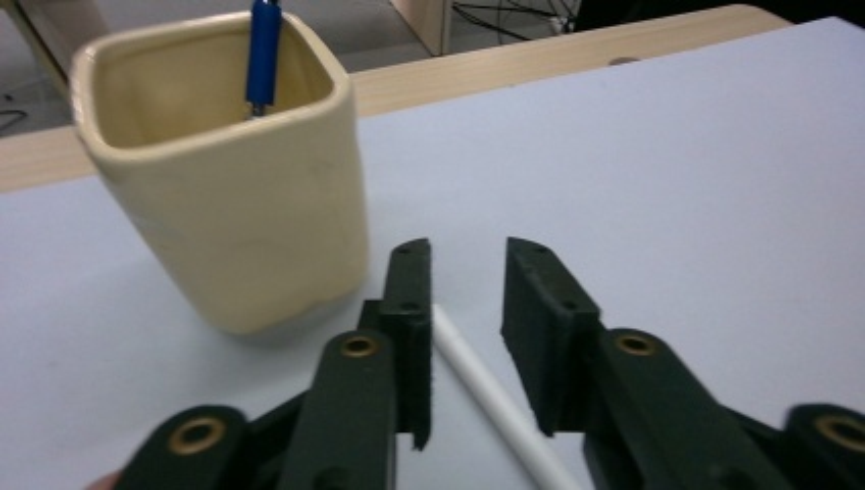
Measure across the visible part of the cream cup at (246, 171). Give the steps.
Physical size ≈ 7.9 cm
Edge pixels: (112, 195), (357, 152)
Size in the image = √((357 - 112)² + (195 - 152)²) = 249 px
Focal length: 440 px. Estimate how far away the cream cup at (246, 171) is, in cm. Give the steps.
Depth = focal length · physical size / size in the image = 440 · 7.9 / 249 = 14.0 cm
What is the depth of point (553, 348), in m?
0.075
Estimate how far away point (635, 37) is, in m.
0.472
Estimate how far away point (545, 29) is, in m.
1.824
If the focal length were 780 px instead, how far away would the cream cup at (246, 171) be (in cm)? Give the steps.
Depth = focal length · physical size / size in the image = 780 · 7.9 / 249 = 24.7 cm
